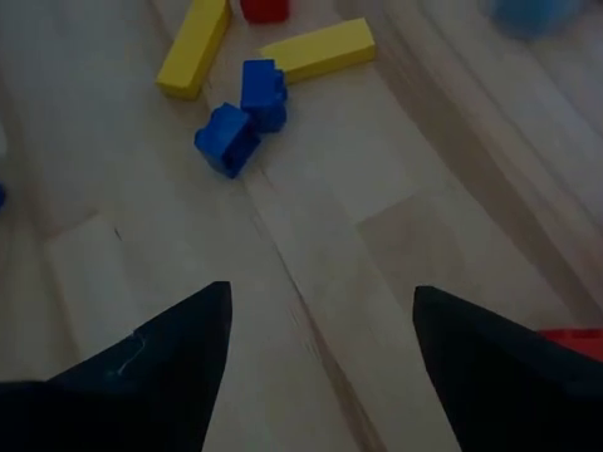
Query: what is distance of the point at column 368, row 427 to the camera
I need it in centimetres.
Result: 21 cm.
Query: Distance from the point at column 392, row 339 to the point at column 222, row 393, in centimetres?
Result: 10 cm.
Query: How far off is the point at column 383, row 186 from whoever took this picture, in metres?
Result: 0.25 m.
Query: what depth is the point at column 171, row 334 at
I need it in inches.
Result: 3 in.
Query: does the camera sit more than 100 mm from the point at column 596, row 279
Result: Yes.
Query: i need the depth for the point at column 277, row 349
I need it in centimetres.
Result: 23 cm.
